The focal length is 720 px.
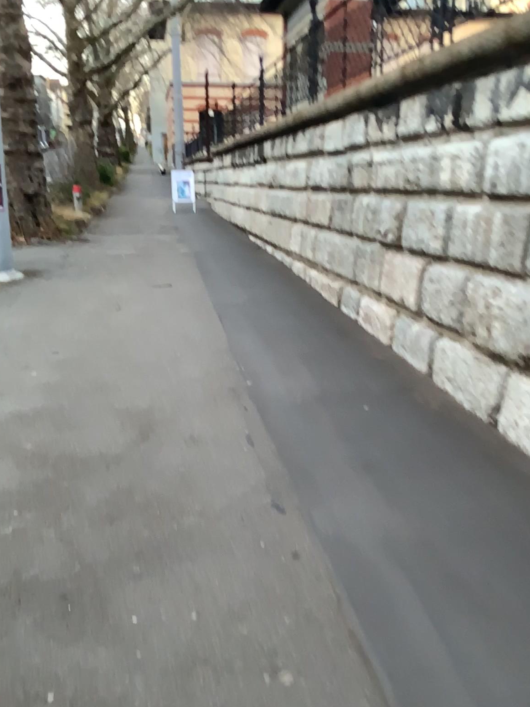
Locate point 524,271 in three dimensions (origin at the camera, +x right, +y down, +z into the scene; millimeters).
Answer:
(1510, -474, 4205)

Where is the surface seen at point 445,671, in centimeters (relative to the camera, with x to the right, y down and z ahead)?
(57, 100, 225)

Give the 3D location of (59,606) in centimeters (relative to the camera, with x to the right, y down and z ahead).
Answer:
(-76, 94, 267)

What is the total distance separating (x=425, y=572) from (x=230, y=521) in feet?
3.02

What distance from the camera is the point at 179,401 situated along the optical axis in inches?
193

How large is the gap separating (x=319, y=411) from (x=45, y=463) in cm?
172

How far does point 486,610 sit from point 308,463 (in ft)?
4.88

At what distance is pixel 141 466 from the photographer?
12.8ft

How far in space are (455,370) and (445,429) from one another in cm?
68

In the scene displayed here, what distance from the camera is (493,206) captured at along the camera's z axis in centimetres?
463

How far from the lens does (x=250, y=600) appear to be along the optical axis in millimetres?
2672

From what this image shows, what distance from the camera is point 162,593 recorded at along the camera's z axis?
273cm

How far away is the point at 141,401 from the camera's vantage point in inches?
193

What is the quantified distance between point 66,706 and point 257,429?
94.0 inches

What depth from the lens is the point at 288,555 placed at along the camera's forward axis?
9.77ft

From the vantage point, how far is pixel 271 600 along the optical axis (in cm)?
267

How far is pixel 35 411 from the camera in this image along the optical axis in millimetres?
4782

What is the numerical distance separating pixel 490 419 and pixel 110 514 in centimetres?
241
